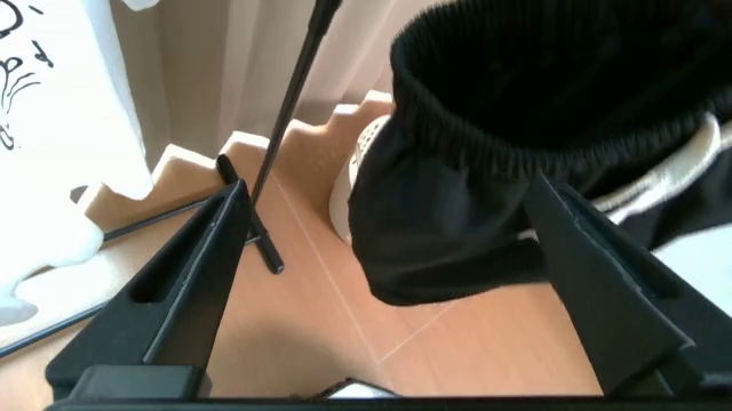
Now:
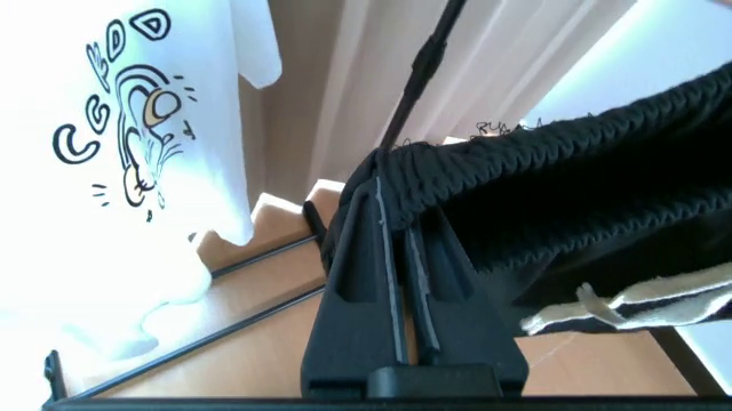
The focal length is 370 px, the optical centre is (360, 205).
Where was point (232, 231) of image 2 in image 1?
[123, 182]
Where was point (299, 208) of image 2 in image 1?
[212, 162]
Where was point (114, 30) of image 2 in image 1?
out of view
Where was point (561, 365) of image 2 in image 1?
[469, 311]
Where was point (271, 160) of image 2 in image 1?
[175, 106]
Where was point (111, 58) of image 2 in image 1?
out of view
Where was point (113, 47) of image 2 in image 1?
out of view
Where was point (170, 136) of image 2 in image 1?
[17, 61]
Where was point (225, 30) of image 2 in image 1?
out of view
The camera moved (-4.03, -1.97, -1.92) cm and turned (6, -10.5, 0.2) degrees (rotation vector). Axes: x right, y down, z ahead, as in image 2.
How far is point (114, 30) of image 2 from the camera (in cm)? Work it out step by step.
In image 1: out of view, so can't triangulate
Depth ≈ 31.1 cm
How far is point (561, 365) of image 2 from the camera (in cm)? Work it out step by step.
In image 1: (469, 311)
Lens distortion: small
Without the rotation = (469, 311) rotated by (-6, 10.5, -0.2) degrees = (554, 364)
Disparity in x = 554 - 561 = -7 px, too small to triangulate
Depth ≈ 126.1 cm
